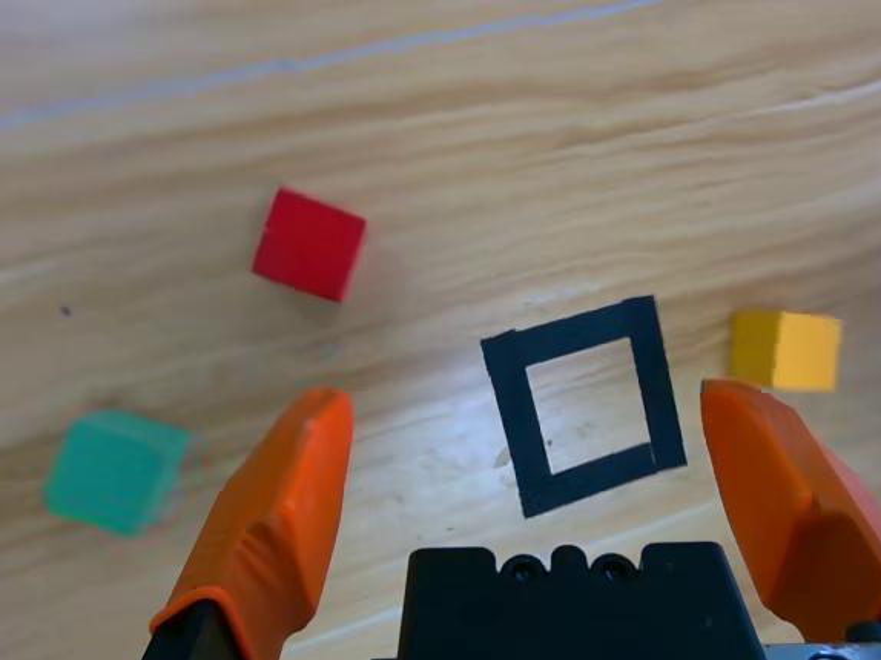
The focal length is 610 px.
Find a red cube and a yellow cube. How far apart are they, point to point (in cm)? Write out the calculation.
Red cube: at (309, 243), depth ≈ 26.2 cm
Yellow cube: at (785, 349), depth ≈ 31.7 cm
Gap in the image plane ≈ 23.8 cm
Depth gap = 31.7 - 26.2 = 5.5 cm
Distance = √(gap in the image plane² + depth gap²) = √(23.8² + 5.5²) = 24.4 cm
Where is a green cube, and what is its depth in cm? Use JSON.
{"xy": [115, 471], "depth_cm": 25.6}
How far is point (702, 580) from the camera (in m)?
0.074
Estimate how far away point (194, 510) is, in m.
0.302
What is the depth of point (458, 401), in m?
0.324
